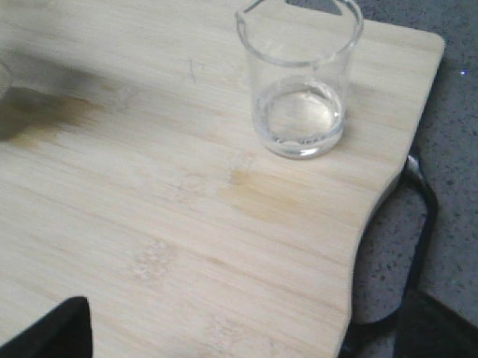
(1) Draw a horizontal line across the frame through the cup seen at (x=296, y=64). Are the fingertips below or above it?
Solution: below
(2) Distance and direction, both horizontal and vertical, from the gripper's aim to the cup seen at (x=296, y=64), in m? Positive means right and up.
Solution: 0.018, 0.059
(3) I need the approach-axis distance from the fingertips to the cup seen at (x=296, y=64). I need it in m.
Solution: 0.081
